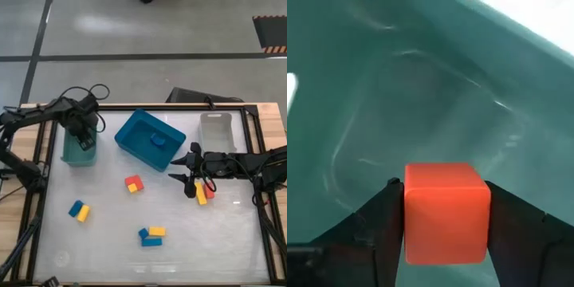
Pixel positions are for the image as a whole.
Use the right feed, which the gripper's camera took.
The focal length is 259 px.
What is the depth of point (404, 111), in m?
0.159
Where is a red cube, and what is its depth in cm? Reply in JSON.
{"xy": [446, 211], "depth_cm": 8.8}
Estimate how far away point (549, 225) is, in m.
0.067
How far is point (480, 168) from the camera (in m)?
0.163
